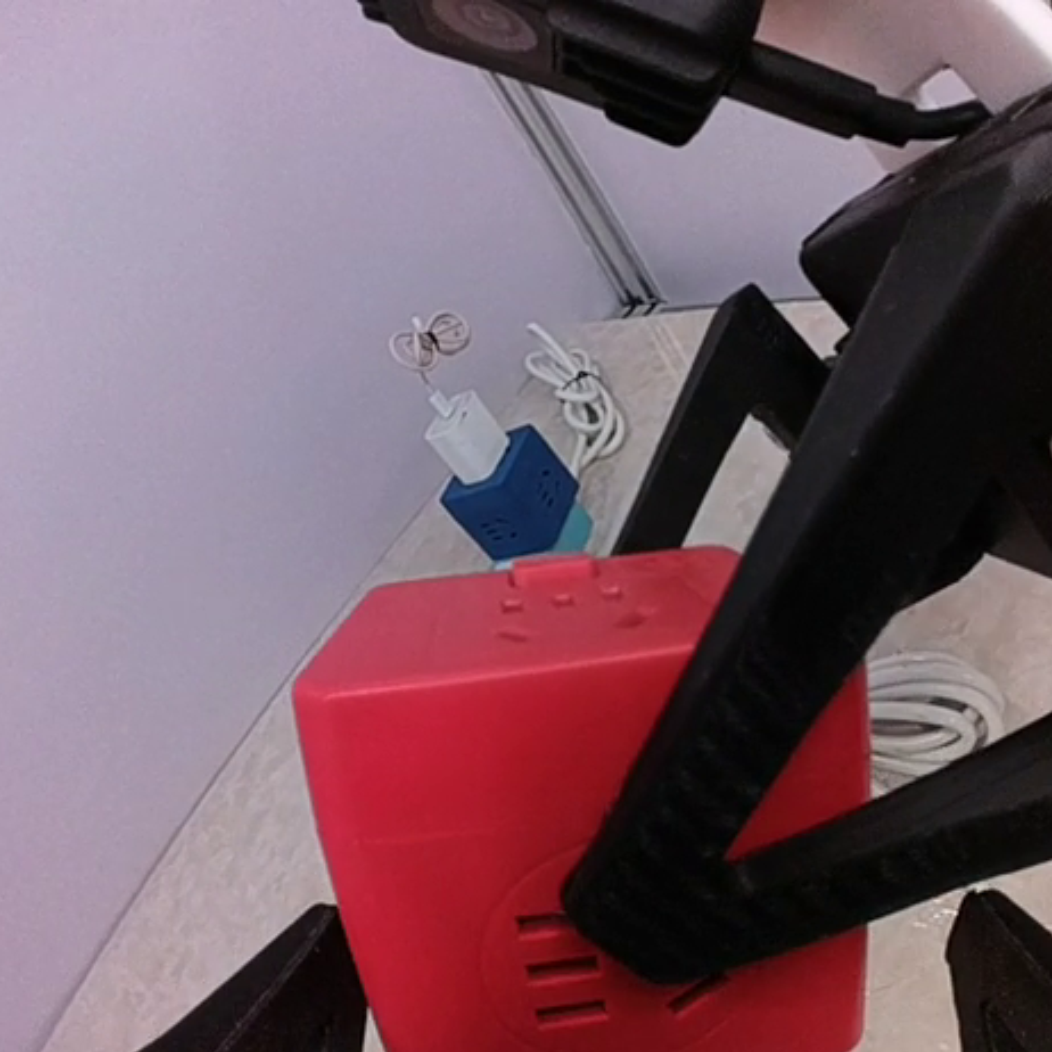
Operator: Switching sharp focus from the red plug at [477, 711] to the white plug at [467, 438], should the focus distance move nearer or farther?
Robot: farther
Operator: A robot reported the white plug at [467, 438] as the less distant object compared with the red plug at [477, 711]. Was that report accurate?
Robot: no
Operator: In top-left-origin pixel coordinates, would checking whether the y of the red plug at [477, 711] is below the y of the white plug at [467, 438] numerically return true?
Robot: no
